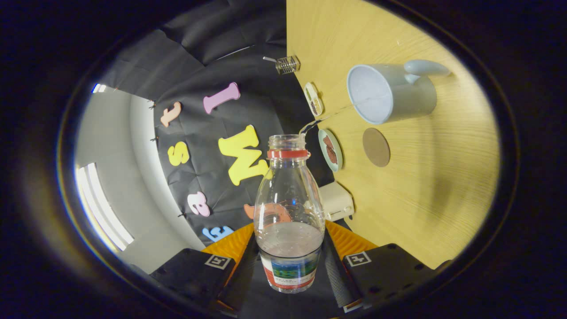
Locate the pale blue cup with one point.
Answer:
(390, 93)

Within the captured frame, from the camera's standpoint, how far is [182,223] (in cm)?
117.7

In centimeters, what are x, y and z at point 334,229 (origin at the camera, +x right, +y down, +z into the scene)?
(4.0, 6.3, 10.7)

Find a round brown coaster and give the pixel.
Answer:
(376,147)

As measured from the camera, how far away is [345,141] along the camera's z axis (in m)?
0.473

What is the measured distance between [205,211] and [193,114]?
35.14 inches

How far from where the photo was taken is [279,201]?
9.1 centimetres

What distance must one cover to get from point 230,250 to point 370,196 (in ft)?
1.519

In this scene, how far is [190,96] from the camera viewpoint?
827 mm

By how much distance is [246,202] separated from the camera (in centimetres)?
93.8

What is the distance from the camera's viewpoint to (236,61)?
732 mm

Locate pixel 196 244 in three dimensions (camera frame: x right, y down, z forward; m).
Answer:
(-1.091, 1.091, 1.228)

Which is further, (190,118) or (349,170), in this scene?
(190,118)

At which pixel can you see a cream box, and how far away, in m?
[336,201], 0.540 m

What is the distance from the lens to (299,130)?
79.5 cm

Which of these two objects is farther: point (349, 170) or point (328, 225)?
point (349, 170)

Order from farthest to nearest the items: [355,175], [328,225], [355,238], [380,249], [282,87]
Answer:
1. [282,87]
2. [355,175]
3. [328,225]
4. [355,238]
5. [380,249]

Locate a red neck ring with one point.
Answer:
(288, 153)

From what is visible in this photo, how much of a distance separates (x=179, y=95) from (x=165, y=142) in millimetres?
505

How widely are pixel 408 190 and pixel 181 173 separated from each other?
1.371 meters

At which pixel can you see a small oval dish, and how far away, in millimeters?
(313,99), 540 millimeters

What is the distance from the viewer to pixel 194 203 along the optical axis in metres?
1.026

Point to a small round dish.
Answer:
[330,149]
